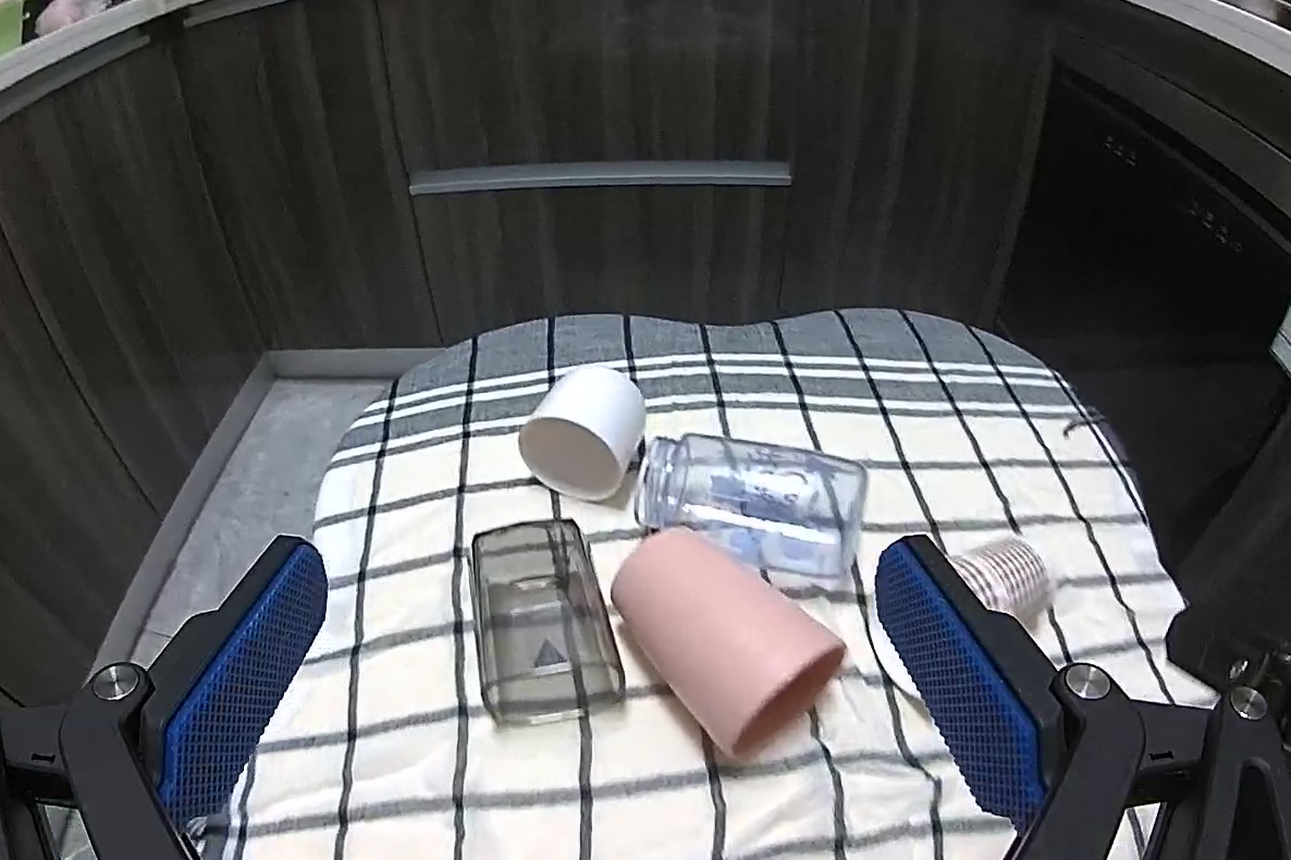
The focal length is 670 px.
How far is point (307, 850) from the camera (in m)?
0.236
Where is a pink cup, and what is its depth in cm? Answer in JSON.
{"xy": [738, 651], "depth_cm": 26.5}
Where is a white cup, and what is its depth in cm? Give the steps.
Location: (581, 435)
Endpoints: (554, 489), (614, 369)
Size in the image = sqrt((614 - 554)**2 + (489 - 369)**2) = 134 px
Actual size ~ 8.5 cm
Depth = focal length * actual size / size in the image = 670 * 8.5 / 134 = 42.5 cm
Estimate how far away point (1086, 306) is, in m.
0.763
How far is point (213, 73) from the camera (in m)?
0.890
